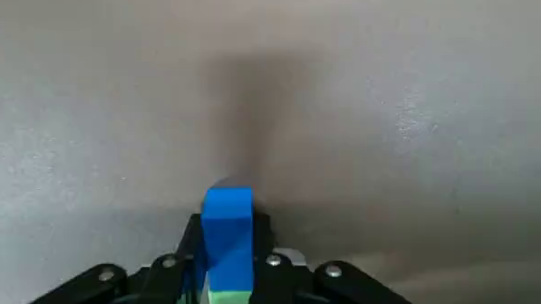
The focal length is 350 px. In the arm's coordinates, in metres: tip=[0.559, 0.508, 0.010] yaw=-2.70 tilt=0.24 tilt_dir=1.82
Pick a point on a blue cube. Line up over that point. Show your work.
Blue cube: pixel (228, 215)
Going straight down, the gripper lands at: (232, 229)
Offset right in the picture ≈ 0.001 m
Offset up in the picture ≈ 0.022 m
Picture right, in the arm's axes = (cos(yaw), sin(yaw)) = (cos(-2.70), sin(-2.70)) = (-0.904, -0.427)
Picture up, in the arm's axes = (-sin(yaw), cos(yaw)) = (0.427, -0.904)
Move = offset right · picture right + offset up · picture up = 0.001 · (-0.904, -0.427) + 0.022 · (0.427, -0.904) = (0.008, -0.020) m
New position = tip + move = (0.559, 0.508) + (0.008, -0.020) = (0.567, 0.488) m
Distance to move = √(0.008² + (-0.020)²) = 0.022 m
Lined up before moving (within 0.02 m)? 0.022 ≥ 0.02, so no
